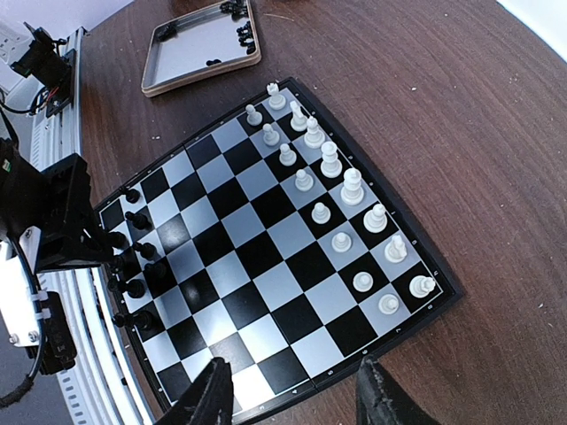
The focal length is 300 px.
The camera is separated from pixel <81, 109> by 15.8 inches.
The camera is separated from pixel <105, 96> by 15.7 inches.
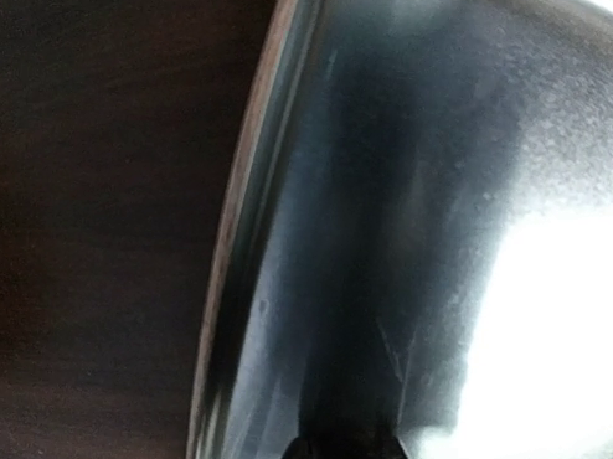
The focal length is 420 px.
The camera is separated from pixel <34, 340> by 4.1 inches.
The camera is separated from pixel <11, 253> by 3.8 inches.
